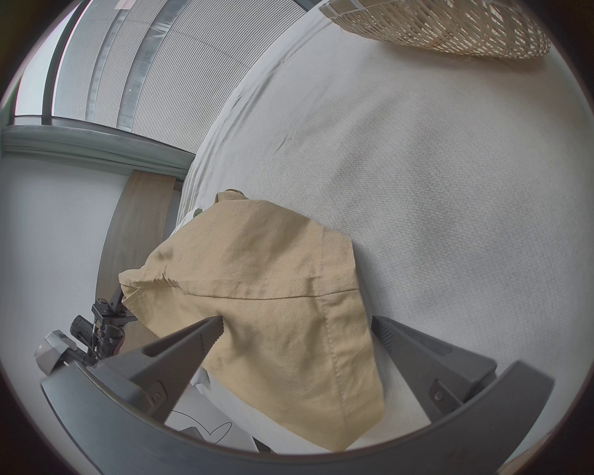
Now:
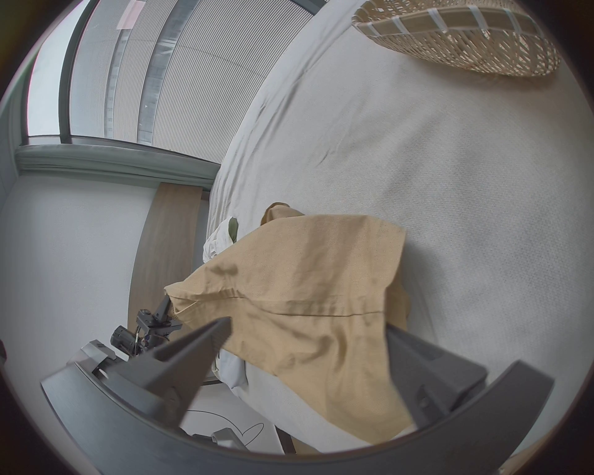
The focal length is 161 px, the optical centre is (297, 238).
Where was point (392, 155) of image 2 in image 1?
[345, 138]
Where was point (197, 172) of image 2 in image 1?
[171, 161]
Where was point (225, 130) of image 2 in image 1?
[203, 120]
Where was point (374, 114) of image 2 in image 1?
[334, 99]
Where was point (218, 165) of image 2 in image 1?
[193, 155]
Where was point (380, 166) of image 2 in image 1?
[332, 150]
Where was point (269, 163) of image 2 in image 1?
[234, 152]
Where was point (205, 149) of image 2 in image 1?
[181, 137]
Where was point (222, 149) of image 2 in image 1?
[200, 139]
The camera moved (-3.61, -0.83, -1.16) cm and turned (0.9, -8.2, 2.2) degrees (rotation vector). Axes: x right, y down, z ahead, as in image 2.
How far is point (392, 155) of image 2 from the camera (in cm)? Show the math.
In image 1: (345, 138)
Lens distortion: too large to triangulate
Estimated depth ≈ 13.3 cm
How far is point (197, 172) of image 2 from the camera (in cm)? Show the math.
In image 1: (171, 161)
Lens distortion: too large to triangulate
Estimated depth ≈ 113.0 cm
